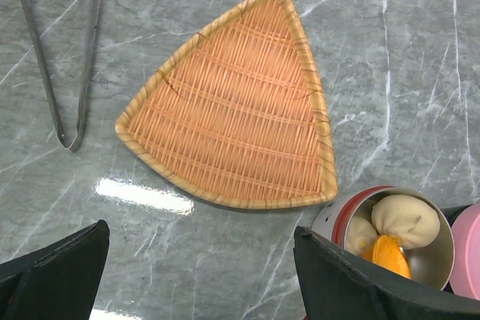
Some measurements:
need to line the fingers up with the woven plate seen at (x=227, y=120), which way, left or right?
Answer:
Right
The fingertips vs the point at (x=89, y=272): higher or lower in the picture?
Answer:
Higher
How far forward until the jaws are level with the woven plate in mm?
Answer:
Roughly 208 mm
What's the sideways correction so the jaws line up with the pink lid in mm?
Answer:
Right by 245 mm
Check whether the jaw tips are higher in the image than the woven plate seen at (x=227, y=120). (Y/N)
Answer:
N
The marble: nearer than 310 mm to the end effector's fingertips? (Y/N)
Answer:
Y
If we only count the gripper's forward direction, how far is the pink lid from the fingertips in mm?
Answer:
Roughly 90 mm
